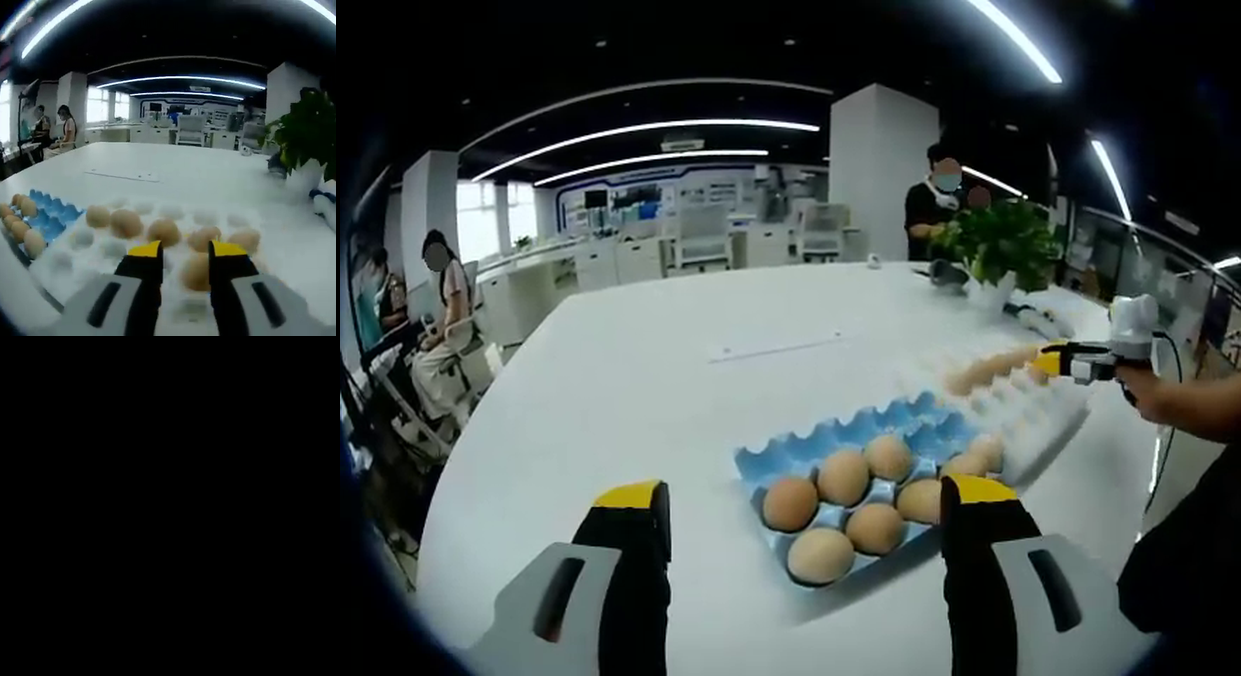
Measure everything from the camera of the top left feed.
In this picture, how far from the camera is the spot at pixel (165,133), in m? 2.53
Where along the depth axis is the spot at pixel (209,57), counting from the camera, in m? 2.77
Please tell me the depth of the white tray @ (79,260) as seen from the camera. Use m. 0.12
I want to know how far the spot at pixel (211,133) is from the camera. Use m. 2.47
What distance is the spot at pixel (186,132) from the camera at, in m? 2.44
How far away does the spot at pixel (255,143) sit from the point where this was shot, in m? 2.23
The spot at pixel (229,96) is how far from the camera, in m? 5.25
